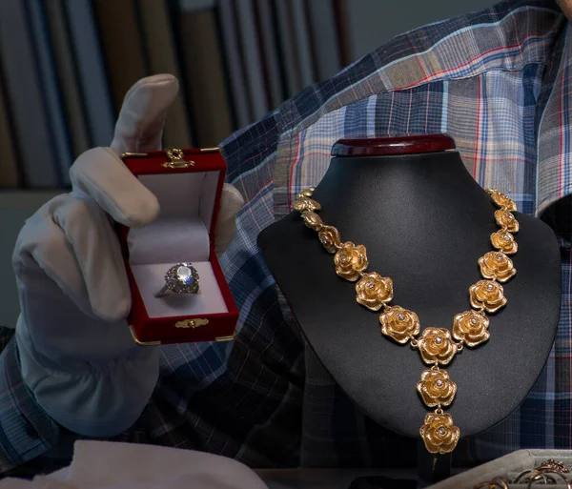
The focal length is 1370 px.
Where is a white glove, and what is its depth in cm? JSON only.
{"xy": [95, 278], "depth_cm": 68.7}
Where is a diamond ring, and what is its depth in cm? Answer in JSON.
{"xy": [180, 280], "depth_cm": 69.5}
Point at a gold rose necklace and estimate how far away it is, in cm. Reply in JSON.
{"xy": [408, 320], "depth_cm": 72.4}
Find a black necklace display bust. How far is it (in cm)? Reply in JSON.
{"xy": [424, 275], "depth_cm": 74.2}
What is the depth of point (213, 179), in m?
0.716
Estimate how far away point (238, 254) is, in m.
0.915
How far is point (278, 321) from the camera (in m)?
0.913
